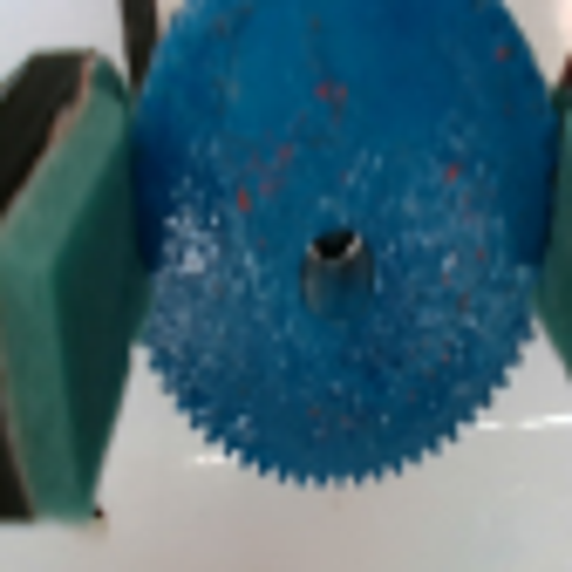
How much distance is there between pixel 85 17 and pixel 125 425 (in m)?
0.252

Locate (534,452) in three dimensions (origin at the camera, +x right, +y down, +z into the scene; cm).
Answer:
(17.0, 11.4, 32.0)

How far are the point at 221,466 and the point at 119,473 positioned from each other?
7.4cm

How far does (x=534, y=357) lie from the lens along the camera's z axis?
0.303 metres

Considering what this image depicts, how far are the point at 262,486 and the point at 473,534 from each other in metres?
0.163

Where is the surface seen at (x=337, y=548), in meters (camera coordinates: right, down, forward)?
(0.035, 0.188, 0.341)

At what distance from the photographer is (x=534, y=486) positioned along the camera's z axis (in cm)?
32.9

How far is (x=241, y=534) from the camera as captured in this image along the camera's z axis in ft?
1.110

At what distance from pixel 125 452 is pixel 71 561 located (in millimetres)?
122

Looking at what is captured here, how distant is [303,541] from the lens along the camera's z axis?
338 mm

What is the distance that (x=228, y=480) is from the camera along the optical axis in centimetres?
32.5

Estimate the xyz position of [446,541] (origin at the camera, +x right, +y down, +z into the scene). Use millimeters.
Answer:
(116, 187, 343)

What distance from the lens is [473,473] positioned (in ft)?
1.056

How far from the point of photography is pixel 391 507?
33.1 cm

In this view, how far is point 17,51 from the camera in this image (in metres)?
0.262

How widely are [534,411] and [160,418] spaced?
245 mm

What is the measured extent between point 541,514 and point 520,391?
0.111 meters

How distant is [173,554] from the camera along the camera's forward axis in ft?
1.140
